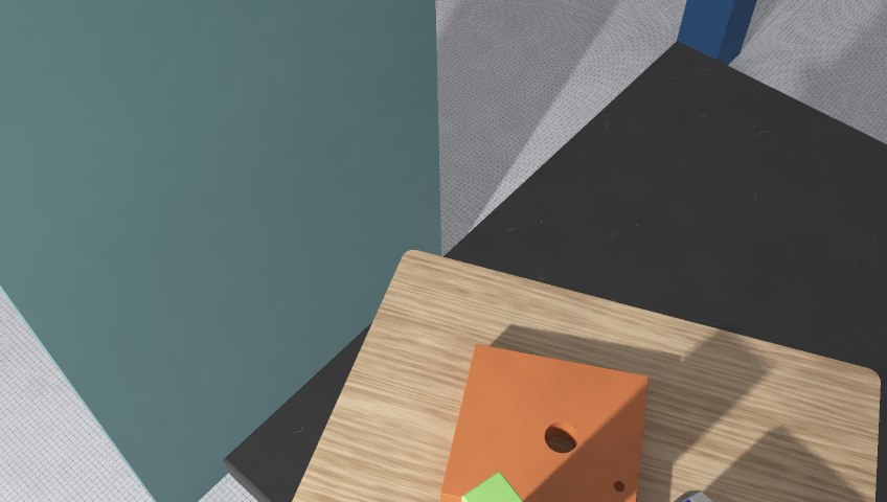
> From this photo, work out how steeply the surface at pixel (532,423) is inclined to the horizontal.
0°.
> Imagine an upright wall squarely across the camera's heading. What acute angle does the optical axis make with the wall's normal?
53°.
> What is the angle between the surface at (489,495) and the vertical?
90°.
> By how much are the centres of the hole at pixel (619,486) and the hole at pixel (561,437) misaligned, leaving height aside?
5 centimeters.
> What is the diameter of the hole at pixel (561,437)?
2 centimeters.
